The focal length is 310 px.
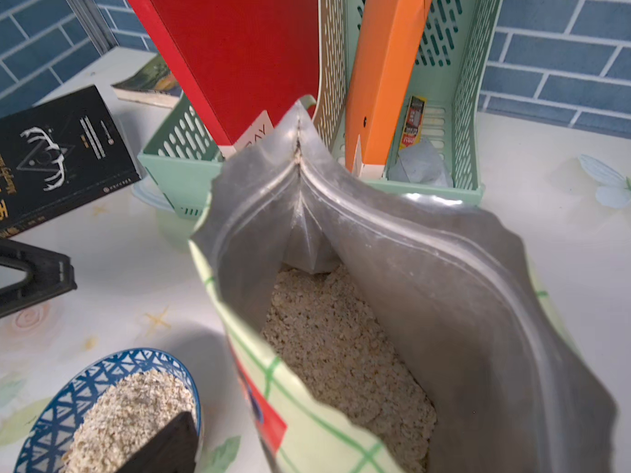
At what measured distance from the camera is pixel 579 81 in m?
0.403

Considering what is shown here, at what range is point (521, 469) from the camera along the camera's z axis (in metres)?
0.069

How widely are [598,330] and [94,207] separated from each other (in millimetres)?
590

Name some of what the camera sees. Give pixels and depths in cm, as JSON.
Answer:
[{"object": "breakfast bowl", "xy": [84, 384], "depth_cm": 24.3}]

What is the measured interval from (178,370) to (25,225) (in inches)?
12.95

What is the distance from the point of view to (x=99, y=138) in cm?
45.6

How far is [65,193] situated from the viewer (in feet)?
1.406

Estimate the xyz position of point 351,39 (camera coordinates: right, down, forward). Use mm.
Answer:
(50, -245, 416)

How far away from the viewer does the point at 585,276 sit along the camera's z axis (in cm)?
29.5

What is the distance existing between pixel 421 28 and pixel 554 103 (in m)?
0.390

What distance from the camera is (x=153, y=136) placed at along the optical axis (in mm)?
341

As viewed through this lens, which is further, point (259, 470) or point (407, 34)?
point (259, 470)

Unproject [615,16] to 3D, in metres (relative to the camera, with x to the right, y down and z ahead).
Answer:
(0.351, -0.241, 0.342)

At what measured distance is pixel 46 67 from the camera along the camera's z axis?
2.192ft

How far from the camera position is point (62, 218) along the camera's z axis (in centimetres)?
42.6

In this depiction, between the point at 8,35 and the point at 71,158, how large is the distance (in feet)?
1.199

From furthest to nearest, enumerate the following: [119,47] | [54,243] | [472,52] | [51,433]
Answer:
1. [119,47]
2. [54,243]
3. [472,52]
4. [51,433]
